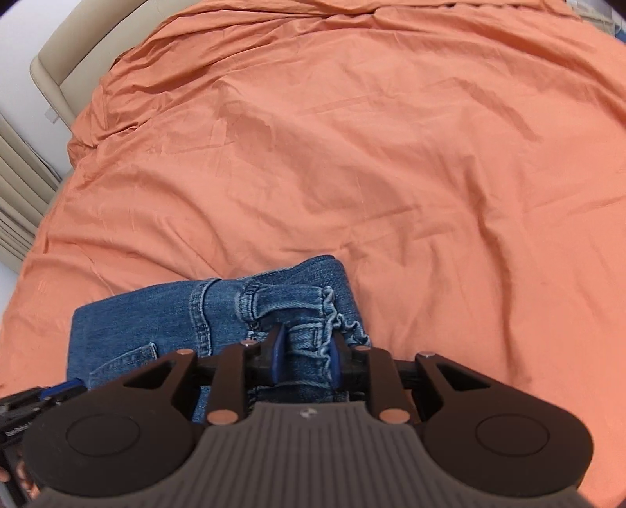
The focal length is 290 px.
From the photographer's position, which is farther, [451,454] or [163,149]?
[163,149]

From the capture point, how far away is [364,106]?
0.251 metres

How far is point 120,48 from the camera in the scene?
66.9cm

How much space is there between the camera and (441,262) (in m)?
0.157

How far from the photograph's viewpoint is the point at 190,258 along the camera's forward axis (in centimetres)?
22.9

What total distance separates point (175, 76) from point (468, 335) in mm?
735

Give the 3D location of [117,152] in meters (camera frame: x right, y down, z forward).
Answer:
(-0.405, -0.229, 0.483)

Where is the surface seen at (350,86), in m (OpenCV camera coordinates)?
(0.044, -0.197, 0.284)

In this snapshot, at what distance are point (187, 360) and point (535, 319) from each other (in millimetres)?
158

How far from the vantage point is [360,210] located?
0.193 meters

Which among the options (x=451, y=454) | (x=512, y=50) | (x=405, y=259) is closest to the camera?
(x=451, y=454)

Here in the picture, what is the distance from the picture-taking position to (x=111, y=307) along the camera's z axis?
191 mm

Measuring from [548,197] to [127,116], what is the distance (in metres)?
0.819

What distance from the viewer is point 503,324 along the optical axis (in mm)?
126

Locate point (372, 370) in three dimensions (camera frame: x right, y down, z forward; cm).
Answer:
(1.8, 3.1, 7.9)

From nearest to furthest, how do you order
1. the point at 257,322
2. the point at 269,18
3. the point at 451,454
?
the point at 451,454 < the point at 257,322 < the point at 269,18

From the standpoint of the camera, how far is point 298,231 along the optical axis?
0.204m

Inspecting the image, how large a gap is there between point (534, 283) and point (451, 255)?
5.3 centimetres

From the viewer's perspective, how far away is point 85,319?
20.5cm

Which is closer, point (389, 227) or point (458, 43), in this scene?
point (389, 227)

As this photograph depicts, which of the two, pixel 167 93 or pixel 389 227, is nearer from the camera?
pixel 389 227

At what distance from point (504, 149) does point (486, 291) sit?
0.365 ft

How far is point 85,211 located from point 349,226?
19.35 inches
